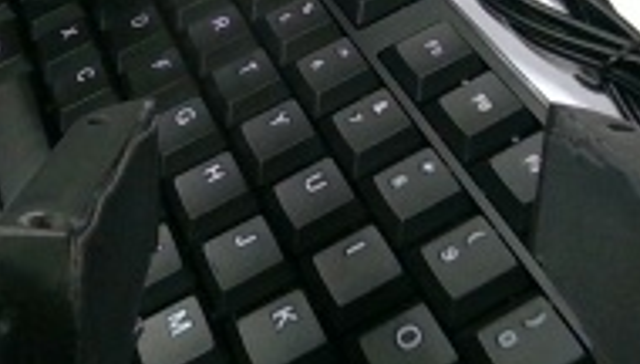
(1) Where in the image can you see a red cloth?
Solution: The camera can't see the red cloth from here.
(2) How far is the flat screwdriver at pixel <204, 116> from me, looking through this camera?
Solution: I don't see any flat screwdriver in this image.
(3) Depth of the black keyboard at pixel <288, 79> from the viewer?
Solution: 182 millimetres.
(4) ok so pixel <564, 335> and pixel <220, 227>, which one is further away from the camera in this shot
Solution: Pixel <220, 227>.
